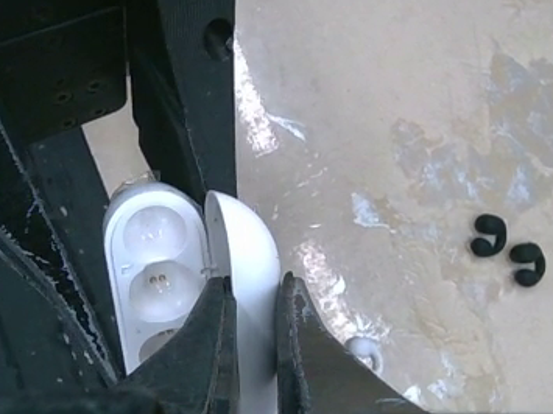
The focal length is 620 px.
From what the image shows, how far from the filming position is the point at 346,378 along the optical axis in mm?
84

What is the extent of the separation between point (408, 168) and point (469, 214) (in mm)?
47

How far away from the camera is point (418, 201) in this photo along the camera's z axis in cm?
38.1

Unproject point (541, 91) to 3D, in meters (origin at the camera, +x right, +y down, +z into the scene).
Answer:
(0.173, -0.076, 0.403)

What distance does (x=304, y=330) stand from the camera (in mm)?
104

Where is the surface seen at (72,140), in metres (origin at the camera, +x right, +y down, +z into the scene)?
(-0.123, -0.040, 0.366)

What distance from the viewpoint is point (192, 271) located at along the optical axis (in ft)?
0.488

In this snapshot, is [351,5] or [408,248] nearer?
[408,248]

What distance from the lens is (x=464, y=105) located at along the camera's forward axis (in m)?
0.396

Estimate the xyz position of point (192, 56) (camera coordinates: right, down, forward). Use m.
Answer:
(-0.018, -0.033, 0.134)

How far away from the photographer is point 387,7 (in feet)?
1.321

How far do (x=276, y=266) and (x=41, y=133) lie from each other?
88 mm

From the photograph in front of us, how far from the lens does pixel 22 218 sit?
0.129 metres

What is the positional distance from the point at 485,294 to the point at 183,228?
277 millimetres

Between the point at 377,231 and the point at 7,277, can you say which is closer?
the point at 7,277

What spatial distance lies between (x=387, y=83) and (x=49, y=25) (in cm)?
28.2

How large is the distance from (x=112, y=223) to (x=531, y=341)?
0.311 m

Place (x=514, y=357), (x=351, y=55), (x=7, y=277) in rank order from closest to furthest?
(x=7, y=277)
(x=514, y=357)
(x=351, y=55)

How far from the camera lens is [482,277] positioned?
14.83 inches

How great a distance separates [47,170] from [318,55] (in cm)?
18.2

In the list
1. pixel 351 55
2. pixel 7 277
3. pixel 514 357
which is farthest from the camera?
pixel 351 55

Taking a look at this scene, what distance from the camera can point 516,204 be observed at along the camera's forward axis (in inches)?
15.25

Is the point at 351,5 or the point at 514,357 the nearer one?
the point at 514,357
